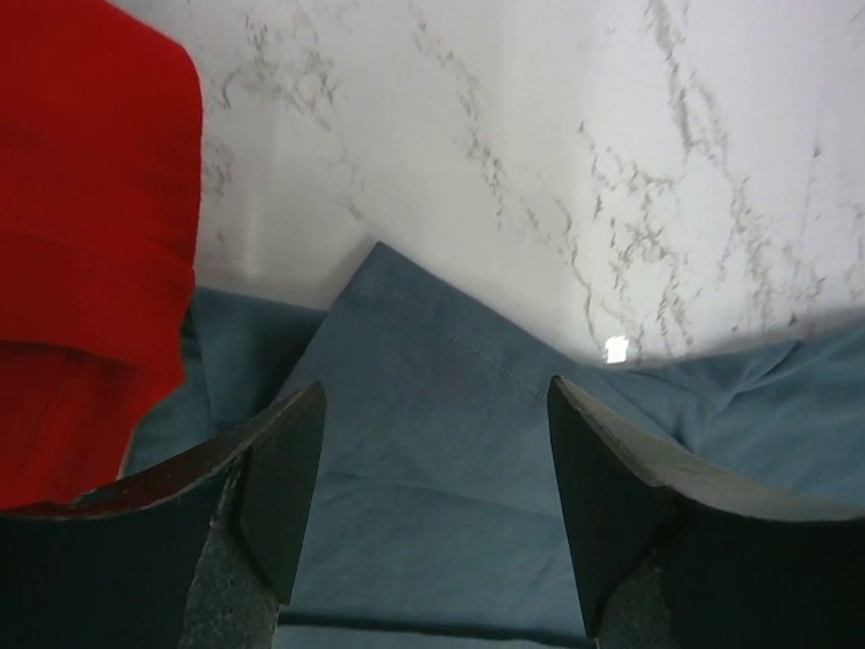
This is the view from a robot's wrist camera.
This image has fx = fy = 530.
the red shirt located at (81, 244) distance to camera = 0.106 m
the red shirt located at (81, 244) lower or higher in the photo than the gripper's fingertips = higher
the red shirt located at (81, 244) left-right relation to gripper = left
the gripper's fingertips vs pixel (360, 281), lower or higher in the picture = lower
